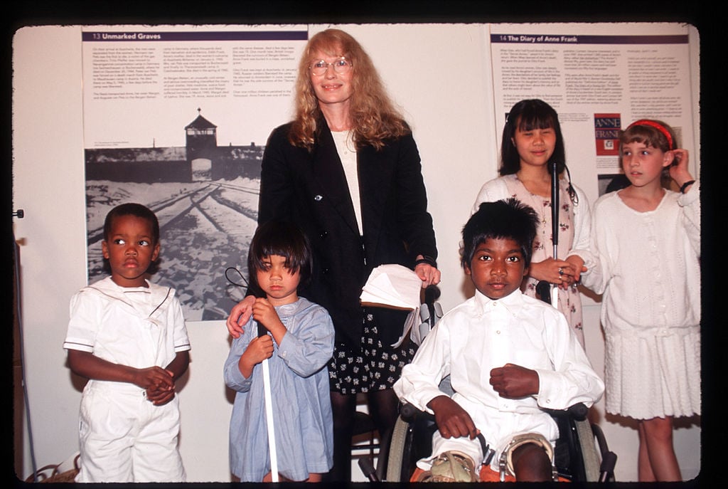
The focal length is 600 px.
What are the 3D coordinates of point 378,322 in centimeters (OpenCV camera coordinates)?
(7, 37, 284)

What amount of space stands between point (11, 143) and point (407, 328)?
2.19 metres

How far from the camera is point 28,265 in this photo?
3.88 m

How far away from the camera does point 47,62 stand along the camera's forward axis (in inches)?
154

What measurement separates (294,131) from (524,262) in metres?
1.31

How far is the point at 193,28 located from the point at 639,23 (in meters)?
3.11

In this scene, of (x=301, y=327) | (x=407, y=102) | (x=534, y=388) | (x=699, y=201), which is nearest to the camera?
(x=534, y=388)

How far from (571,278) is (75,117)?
3.24 meters

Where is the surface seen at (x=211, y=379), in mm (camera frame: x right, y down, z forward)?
(-1009, 889, 3955)

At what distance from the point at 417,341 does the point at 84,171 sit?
252 centimetres

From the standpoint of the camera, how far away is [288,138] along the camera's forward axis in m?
3.01

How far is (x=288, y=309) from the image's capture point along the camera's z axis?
8.94 feet

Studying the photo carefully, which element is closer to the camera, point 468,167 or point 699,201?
point 699,201

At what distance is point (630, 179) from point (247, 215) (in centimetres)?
240

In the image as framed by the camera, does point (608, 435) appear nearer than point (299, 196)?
No

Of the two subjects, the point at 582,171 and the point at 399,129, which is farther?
the point at 582,171

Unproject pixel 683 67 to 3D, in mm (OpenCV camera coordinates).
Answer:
(2286, -1261, 4277)

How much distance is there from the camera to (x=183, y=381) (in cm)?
394

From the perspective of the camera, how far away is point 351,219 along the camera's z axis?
289cm

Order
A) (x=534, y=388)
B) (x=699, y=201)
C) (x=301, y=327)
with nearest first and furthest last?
(x=534, y=388) < (x=301, y=327) < (x=699, y=201)

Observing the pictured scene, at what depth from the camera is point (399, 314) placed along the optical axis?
2.86 m

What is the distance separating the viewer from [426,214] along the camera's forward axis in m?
3.03

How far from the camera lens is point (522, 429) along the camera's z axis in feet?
7.72
